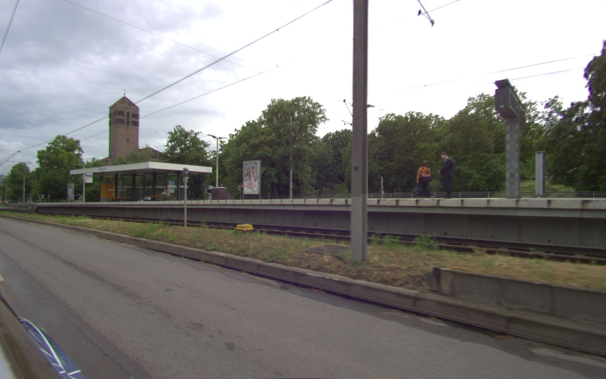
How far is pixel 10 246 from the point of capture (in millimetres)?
9733

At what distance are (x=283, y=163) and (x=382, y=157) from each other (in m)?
18.2

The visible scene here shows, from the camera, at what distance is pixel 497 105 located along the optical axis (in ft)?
28.7

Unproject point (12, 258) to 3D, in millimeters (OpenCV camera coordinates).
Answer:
(-6999, 1663, 7717)

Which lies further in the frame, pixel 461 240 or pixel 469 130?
pixel 469 130

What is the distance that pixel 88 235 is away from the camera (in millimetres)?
12076

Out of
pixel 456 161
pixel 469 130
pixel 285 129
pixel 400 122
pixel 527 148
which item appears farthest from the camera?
pixel 527 148

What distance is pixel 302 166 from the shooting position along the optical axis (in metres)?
44.8

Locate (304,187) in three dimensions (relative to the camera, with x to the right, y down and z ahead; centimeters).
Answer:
(87, -19, 4546)

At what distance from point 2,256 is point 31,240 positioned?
3506 millimetres

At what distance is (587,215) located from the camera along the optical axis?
6.84m

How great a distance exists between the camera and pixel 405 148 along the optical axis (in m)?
51.5

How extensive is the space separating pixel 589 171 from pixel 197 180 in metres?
55.6

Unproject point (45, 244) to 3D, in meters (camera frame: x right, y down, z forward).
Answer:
(-7.99, 1.72, 9.95)

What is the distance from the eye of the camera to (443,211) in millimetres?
8636

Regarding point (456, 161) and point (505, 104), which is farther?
point (456, 161)

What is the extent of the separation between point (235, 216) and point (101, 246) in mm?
6568

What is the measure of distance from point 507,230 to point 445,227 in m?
1.52

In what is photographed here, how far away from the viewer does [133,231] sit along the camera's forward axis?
35.3 feet

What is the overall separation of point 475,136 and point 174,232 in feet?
170

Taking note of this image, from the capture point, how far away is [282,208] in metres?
12.5

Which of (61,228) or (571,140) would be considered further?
(571,140)

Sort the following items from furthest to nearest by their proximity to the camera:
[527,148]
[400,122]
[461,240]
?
1. [527,148]
2. [400,122]
3. [461,240]
